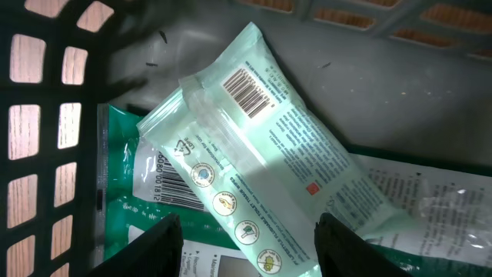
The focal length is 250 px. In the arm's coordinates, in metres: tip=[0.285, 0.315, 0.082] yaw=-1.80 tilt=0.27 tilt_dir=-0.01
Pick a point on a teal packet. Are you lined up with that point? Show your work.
Teal packet: at (270, 172)
Spot straight below the gripper: (250, 191)
Offset right in the picture ≈ 0.010 m
Offset up in the picture ≈ 0.010 m
Picture right, in the arm's axes = (cos(yaw), sin(yaw)) = (cos(-1.80), sin(-1.80)) = (-0.227, -0.974)
Picture up, in the arm's axes = (-sin(yaw), cos(yaw)) = (0.974, -0.227)
Move = offset right · picture right + offset up · picture up = 0.010 · (-0.227, -0.974) + 0.010 · (0.974, -0.227) = (0.007, -0.012) m
New position = tip + move = (0.285, 0.315) + (0.007, -0.012) = (0.292, 0.303) m
Length of the move = √(0.007² + (-0.012)²) = 0.014 m
Lined up (within 0.02 m)? 0.014 < 0.02, so yes
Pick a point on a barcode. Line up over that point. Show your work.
Barcode: at (241, 85)
Spot straight below the gripper: (250, 191)
Offset right in the picture ≈ -0.005 m
Offset up in the picture ≈ 0.053 m
Picture right, in the arm's axes = (cos(yaw), sin(yaw)) = (cos(-1.80), sin(-1.80)) = (-0.227, -0.974)
Picture up, in the arm's axes = (-sin(yaw), cos(yaw)) = (0.974, -0.227)
Move = offset right · picture right + offset up · picture up = -0.005 · (-0.227, -0.974) + 0.053 · (0.974, -0.227) = (0.053, -0.007) m
New position = tip + move = (0.285, 0.315) + (0.053, -0.007) = (0.338, 0.308) m
Length of the move = √(0.053² + (-0.007)²) = 0.053 m
Lined up before the move (within 0.02 m)? 0.053 ≥ 0.02, so no
